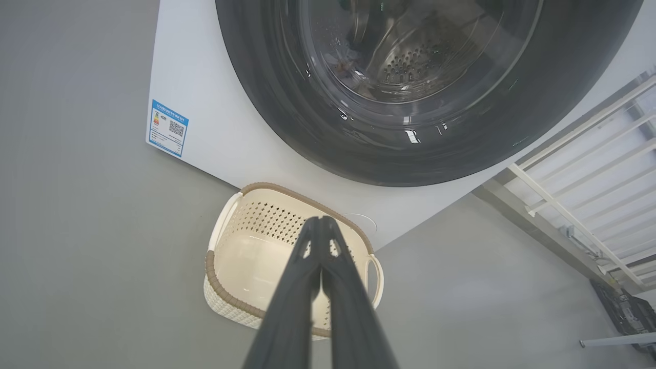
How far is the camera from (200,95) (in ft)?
1.281

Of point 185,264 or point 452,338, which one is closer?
point 185,264

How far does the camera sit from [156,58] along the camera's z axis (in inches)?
14.06

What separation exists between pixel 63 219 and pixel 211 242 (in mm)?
247

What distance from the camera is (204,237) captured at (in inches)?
17.90

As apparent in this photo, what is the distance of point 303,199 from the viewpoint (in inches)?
18.27

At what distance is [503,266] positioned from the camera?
1.017m

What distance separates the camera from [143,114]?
52.0cm

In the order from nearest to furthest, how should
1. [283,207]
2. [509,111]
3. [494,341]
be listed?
[509,111] < [283,207] < [494,341]

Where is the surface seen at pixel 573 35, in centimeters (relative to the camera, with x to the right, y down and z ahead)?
(27.8, -16.5, 26.6)

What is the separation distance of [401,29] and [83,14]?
770 mm

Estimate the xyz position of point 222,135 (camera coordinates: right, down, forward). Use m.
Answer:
(-0.187, -0.079, 0.441)

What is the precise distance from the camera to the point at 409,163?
1.275 feet

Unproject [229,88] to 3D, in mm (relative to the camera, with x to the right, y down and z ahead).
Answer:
(-150, -140, 377)

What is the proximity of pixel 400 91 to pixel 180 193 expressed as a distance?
17.23 inches

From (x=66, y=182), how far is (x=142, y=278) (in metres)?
0.200

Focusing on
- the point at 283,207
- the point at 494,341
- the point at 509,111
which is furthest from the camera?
the point at 494,341

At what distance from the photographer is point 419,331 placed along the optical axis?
23.25 inches

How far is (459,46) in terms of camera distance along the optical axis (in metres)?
0.334

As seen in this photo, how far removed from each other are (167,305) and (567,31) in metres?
0.630

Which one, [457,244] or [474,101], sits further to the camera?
[457,244]

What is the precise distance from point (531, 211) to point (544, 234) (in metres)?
0.140
